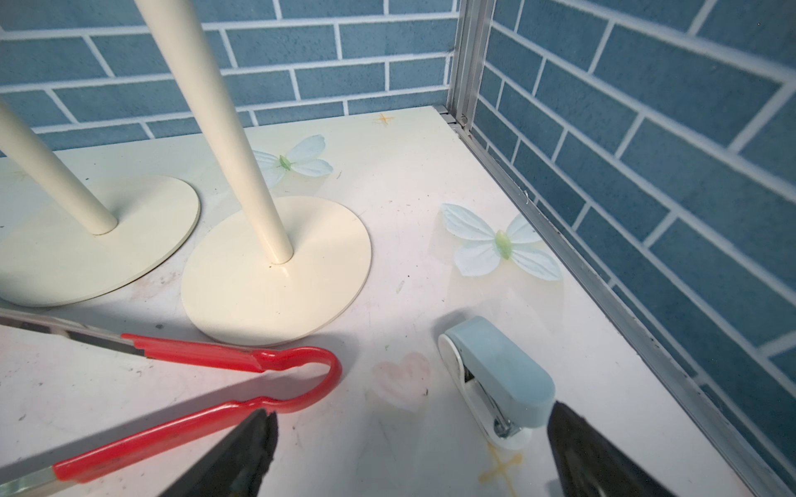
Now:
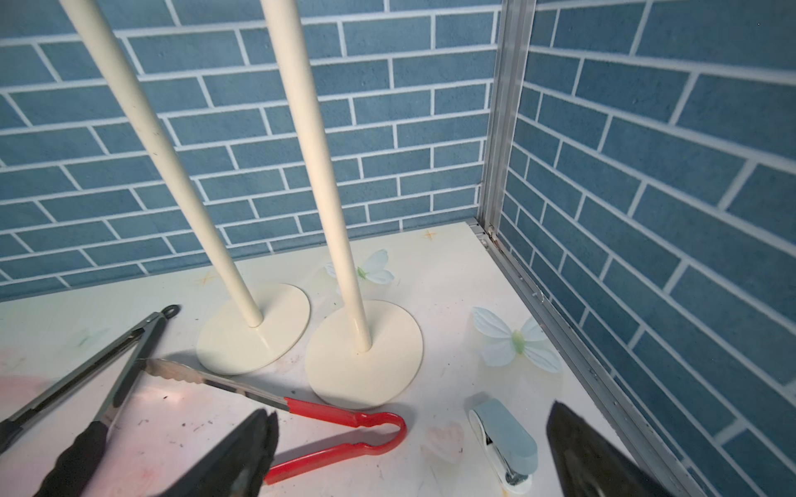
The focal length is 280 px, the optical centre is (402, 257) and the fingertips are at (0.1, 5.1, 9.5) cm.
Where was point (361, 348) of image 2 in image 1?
[274, 258]
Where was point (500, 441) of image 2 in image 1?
[490, 378]
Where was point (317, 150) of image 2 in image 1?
out of view
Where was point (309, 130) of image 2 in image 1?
out of view
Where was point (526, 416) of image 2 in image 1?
[517, 338]
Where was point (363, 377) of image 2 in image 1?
[275, 300]
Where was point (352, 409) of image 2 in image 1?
[255, 347]
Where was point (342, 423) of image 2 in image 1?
[237, 368]
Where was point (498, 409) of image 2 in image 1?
[483, 331]
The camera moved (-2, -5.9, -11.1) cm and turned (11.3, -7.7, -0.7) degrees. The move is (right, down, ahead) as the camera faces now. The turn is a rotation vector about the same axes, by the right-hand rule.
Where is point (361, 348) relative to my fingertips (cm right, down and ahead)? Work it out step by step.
Same point in image 1: (274, 258)
Lens distortion: small
With the camera's turn undone = (274, 258) rotated by (-11.3, 7.7, 0.7) degrees = (315, 311)
Parallax in x = 315 - 361 = -46 px
Pixels from centre = 315 - 402 = -87 px
Depth = (focal length · move right - pixels from centre · move ahead) / parallax = (280 · (-2) - (-87) · (-11.1)) / (-46) = (-560 - 965.7) / (-46) = -1525.7 / (-46) = 33.2 cm
Right of the camera ≈ -4.8 cm
Down from the camera ≈ 10.1 cm
Offset = (right, down, depth) - fingertips = (-4.8, 10.1, 33.2) - (0.1, 5.1, 9.5) = (-4.9, 5.0, 23.7) cm
Between the fingers? no
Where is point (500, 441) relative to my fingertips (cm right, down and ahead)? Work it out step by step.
Same point in image 1: (490, 378)
Lens distortion: small
With the camera's turn undone = (490, 378) rotated by (-11.3, 7.7, 0.7) degrees = (545, 462)
Parallax in x = 545 - 500 = 45 px
Pixels from centre = 545 - 402 = 143 px
Depth = (focal length · move right - pixels from centre · move ahead) / parallax = (280 · (-2) - 143 · (-11.1)) / 45 = (-560 - (-1587.3)) / 45 = 1027.3 / 45 = 22.8 cm
Right of the camera ≈ 8.0 cm
Down from the camera ≈ 14.0 cm
Offset = (right, down, depth) - fingertips = (8.0, 14.0, 22.8) - (0.1, 5.1, 9.5) = (7.9, 8.9, 13.3) cm
Between the fingers? no
